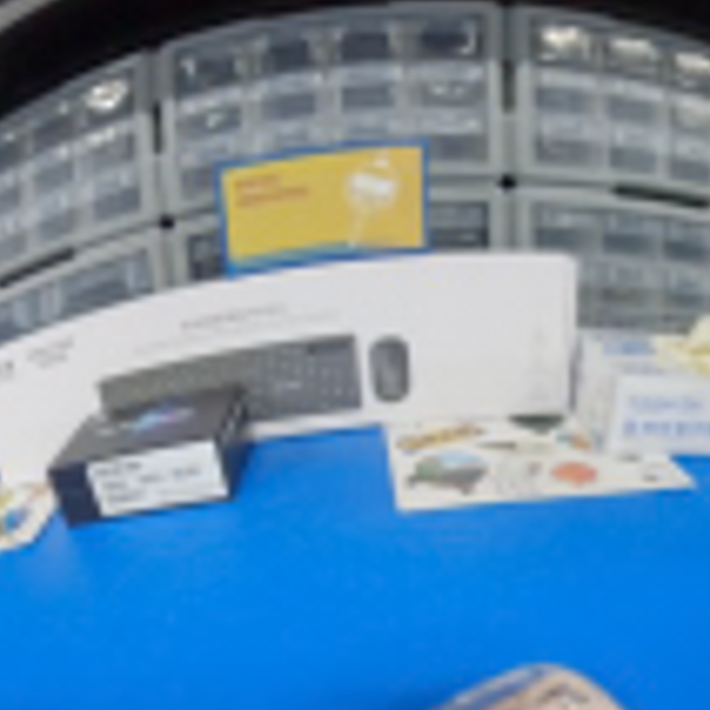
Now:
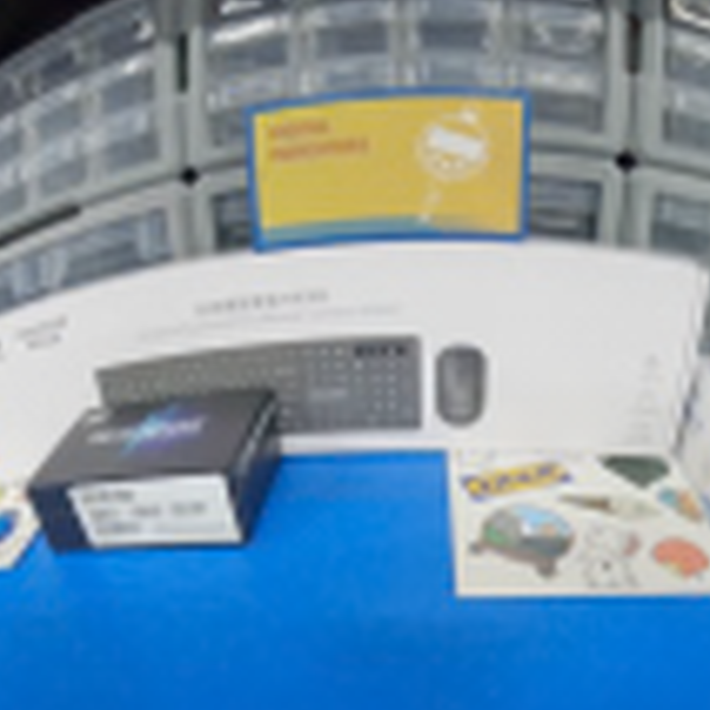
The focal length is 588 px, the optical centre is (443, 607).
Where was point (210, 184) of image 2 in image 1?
[184, 229]
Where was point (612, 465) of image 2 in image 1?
[518, 421]
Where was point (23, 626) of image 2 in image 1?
[48, 578]
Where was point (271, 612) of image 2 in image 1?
[257, 537]
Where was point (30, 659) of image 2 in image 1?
[58, 597]
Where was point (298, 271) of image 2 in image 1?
[260, 290]
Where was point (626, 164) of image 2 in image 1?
[507, 185]
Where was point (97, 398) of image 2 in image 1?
[98, 405]
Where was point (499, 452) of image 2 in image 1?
[425, 420]
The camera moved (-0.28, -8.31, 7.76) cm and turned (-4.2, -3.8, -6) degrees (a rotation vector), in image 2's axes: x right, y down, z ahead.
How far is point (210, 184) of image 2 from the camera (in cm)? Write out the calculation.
Same point in image 1: (184, 229)
Lens distortion: too large to triangulate
Depth by eye ≈ 28.9 cm
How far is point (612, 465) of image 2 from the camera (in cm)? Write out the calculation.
Same point in image 1: (518, 421)
Lens distortion: too large to triangulate
Depth by eye ≈ 37.0 cm
